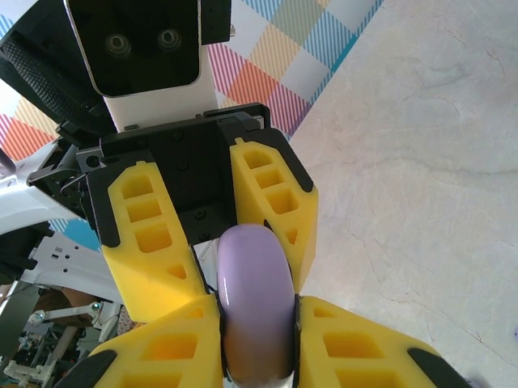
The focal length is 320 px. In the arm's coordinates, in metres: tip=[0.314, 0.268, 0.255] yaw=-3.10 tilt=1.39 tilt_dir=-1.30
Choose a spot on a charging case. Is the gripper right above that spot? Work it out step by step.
Charging case: at (255, 292)
Where the gripper would land: (260, 314)
Error right in the picture ≈ 0.014 m
Error up in the picture ≈ -0.004 m
Picture right, in the arm's axes = (cos(yaw), sin(yaw)) = (cos(-3.10), sin(-3.10)) = (-0.999, -0.042)
Picture up, in the arm's axes = (-sin(yaw), cos(yaw)) = (0.042, -0.999)
Move = error right × picture right + error up × picture up = 0.014 × (-0.999, -0.042) + (-0.004) × (0.042, -0.999) = (-0.014, 0.003) m
New position = tip + move = (0.314, 0.268) + (-0.014, 0.003) = (0.300, 0.271) m
Length of the move = √((-0.014)² + 0.003²) = 0.014 m
Lined up (within 0.02 m)? 0.014 < 0.02, so yes
